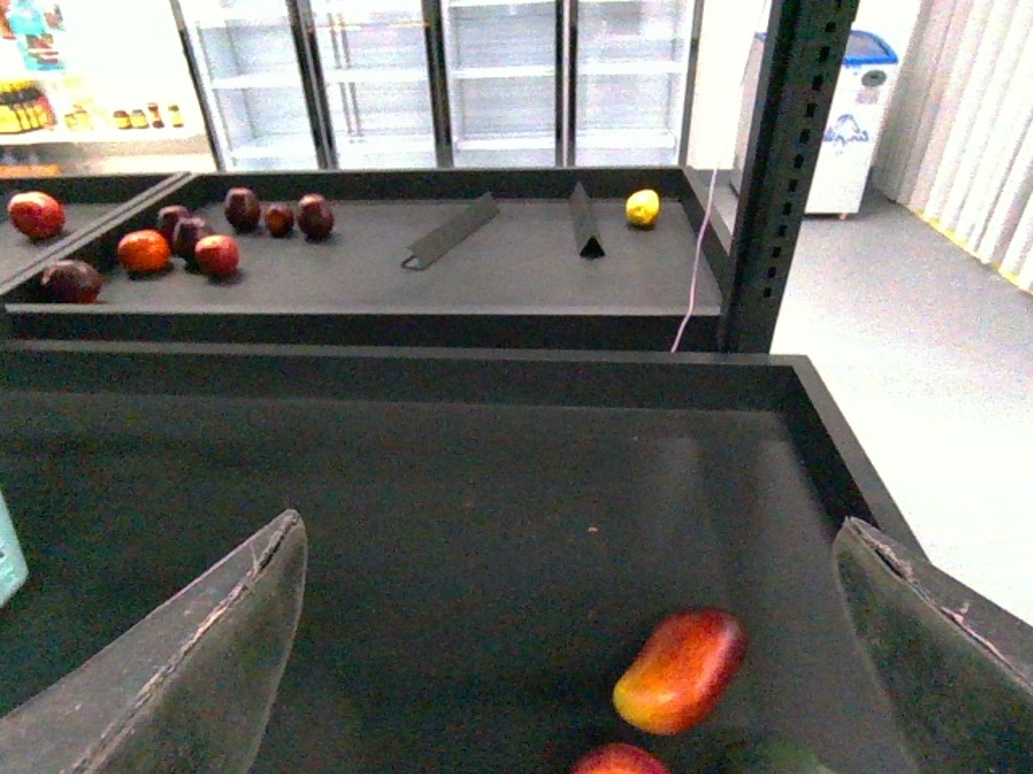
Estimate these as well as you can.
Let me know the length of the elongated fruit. Around 0.110 m, longest side.
